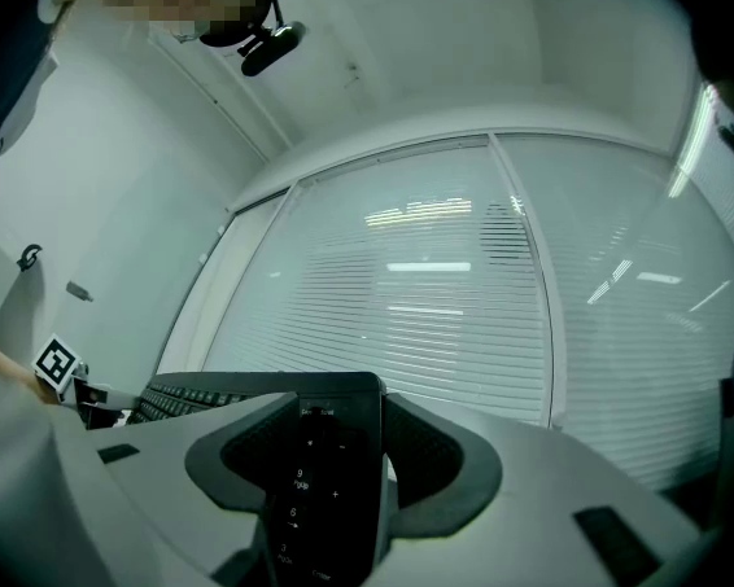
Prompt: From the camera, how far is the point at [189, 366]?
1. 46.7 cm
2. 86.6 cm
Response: 2

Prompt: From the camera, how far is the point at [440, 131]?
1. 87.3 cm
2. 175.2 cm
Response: 1

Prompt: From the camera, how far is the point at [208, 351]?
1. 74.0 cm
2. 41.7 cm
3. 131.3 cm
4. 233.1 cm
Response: 1

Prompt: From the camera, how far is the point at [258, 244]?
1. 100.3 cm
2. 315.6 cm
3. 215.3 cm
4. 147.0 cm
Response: 1

